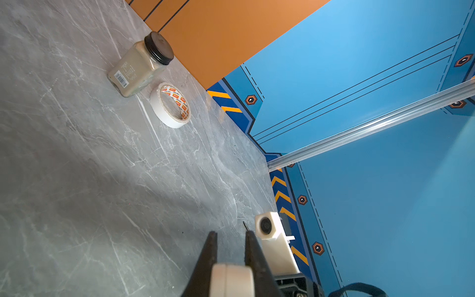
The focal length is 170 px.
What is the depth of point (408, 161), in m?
0.669
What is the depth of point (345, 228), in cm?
68.8
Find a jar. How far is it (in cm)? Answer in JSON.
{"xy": [146, 60], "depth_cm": 24.5}
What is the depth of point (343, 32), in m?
0.481
